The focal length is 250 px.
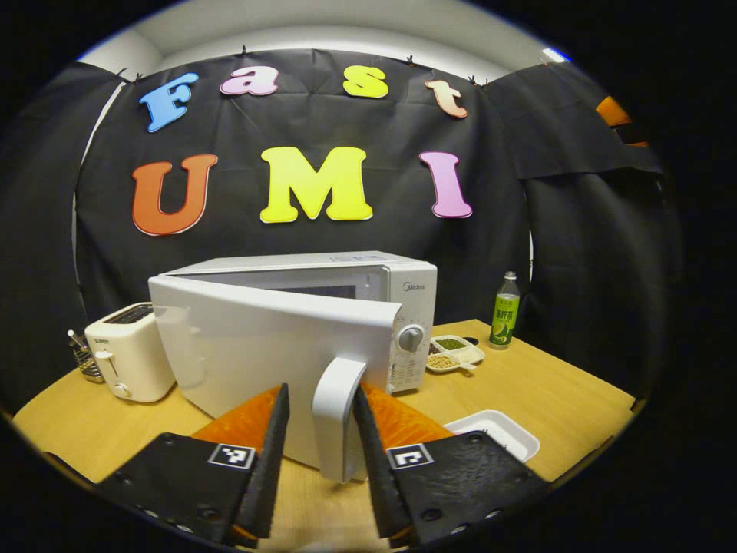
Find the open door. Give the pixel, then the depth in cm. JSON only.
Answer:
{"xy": [271, 349], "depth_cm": 15.3}

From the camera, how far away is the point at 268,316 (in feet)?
0.486

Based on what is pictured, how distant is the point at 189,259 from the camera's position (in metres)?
0.562

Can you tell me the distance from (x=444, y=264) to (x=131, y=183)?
3.563 ft

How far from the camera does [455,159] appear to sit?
77.7cm

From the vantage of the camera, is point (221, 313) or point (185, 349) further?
point (185, 349)

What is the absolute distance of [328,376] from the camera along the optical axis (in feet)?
0.413

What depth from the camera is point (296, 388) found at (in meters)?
0.149

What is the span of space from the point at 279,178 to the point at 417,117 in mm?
602

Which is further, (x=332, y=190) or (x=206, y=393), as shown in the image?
(x=332, y=190)

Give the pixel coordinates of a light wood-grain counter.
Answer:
(530, 384)

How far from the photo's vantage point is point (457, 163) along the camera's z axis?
2.567ft

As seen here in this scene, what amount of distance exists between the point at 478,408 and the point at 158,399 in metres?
0.529

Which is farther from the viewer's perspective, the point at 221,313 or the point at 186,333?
the point at 186,333

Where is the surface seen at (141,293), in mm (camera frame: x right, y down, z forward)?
(-678, 56, 505)

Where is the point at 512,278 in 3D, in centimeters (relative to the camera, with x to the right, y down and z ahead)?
(32.8, 0.4, 48.8)

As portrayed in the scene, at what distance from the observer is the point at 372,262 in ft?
1.062

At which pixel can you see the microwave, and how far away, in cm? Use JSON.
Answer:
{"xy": [369, 280], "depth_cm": 31.3}

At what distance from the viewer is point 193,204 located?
55.0cm

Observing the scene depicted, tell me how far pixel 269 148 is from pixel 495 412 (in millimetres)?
898
